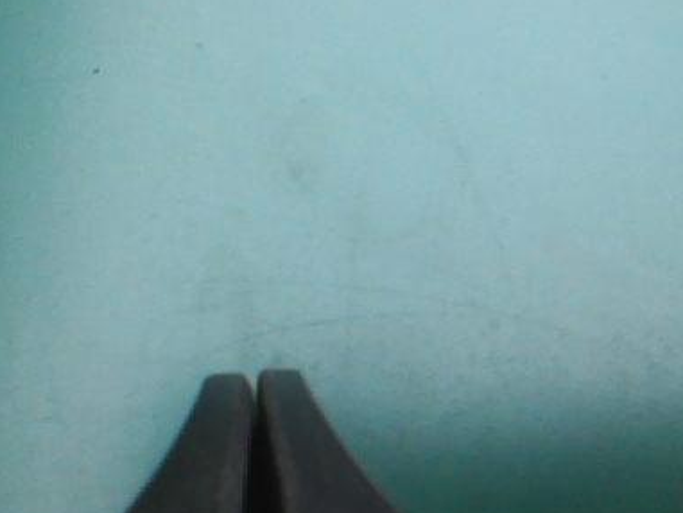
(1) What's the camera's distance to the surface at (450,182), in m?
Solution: 0.406
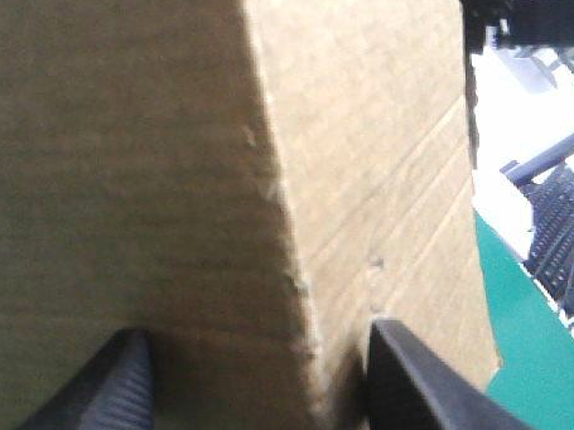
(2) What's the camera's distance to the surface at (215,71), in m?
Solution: 0.089
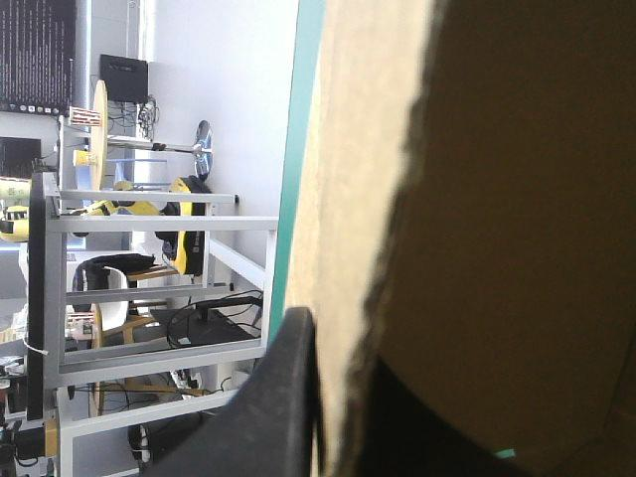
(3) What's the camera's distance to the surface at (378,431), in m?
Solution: 0.068
